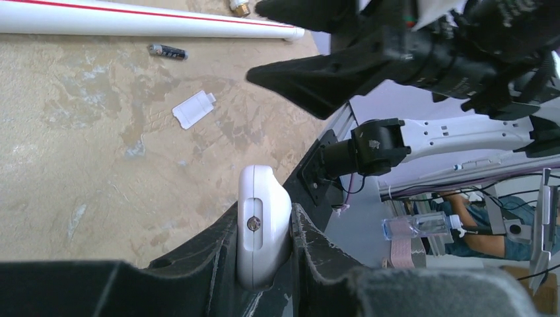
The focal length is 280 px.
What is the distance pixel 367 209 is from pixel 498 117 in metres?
0.463

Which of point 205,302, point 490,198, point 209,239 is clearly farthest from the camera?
point 490,198

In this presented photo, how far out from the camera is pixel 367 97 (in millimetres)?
753

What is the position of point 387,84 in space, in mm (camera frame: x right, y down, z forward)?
(263, -195, 717)

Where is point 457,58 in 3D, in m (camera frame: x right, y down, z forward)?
(0.142, -0.084, 0.230)

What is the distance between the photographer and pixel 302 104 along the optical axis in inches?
9.95

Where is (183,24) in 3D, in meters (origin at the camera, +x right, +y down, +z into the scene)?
(-0.103, -0.140, 0.287)

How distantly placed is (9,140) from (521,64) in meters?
0.380

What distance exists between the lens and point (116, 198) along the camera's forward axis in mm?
217

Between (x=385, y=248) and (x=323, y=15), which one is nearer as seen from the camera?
(x=323, y=15)

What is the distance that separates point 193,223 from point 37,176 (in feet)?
0.410

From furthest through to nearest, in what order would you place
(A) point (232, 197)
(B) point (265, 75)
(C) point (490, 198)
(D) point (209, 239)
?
1. (C) point (490, 198)
2. (A) point (232, 197)
3. (B) point (265, 75)
4. (D) point (209, 239)

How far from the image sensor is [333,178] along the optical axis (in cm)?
53.5

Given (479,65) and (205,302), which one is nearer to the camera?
(205,302)

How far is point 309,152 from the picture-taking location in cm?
51.3

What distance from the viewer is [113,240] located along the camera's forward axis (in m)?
0.208

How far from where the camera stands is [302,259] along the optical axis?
0.265 ft

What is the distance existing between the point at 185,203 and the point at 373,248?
0.536 m

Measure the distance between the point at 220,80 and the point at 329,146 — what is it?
0.794ft

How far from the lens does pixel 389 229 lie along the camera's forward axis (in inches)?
30.24

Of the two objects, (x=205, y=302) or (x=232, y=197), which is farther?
(x=232, y=197)

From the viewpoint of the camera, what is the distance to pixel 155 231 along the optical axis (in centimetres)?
23.7

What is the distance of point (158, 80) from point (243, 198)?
0.218m
